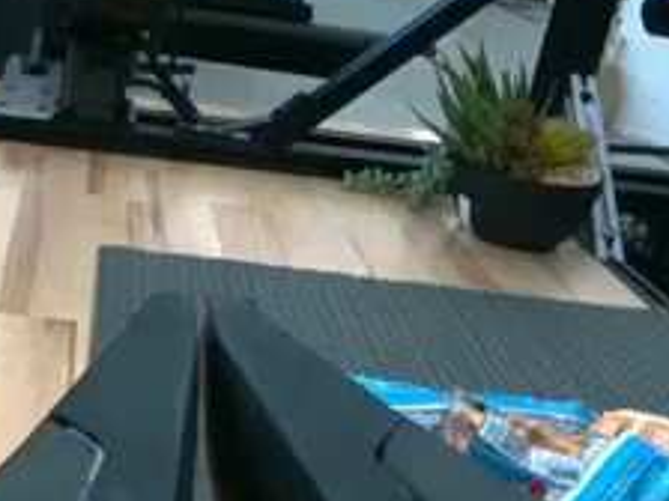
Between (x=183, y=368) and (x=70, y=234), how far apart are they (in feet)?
1.66

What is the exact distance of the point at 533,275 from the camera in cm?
67.6

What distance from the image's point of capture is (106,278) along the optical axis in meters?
0.54

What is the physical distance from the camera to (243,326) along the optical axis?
0.10m

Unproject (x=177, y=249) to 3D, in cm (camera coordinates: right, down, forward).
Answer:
(-9.6, -0.1, 58.7)

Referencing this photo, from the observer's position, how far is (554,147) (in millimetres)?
722

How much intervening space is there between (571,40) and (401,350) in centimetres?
34.2

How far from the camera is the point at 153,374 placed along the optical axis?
3.26 inches

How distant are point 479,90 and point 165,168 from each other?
0.766ft

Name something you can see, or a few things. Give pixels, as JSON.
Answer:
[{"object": "bars", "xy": [610, 457]}]

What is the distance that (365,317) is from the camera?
57.3cm

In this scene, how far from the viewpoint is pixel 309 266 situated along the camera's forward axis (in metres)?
0.61

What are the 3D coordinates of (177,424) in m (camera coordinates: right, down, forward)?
(-0.012, 0.013, 0.073)

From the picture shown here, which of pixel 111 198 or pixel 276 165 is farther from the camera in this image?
pixel 276 165

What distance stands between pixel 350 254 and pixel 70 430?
0.56 m

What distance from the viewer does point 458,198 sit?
2.411ft
